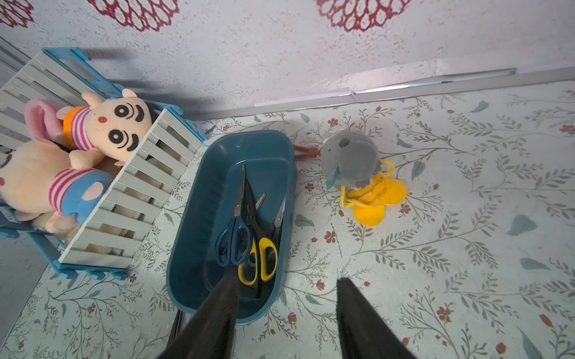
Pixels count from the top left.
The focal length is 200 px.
how wide the grey plush toy seen at (350, 161) is? Tell me briefly.
Answer: For the grey plush toy seen at (350, 161), the width is 7.4 cm.
Camera distance of the grey plush toy seen at (350, 161)? Tell me briefly.
Answer: The depth of the grey plush toy seen at (350, 161) is 25.6 cm.
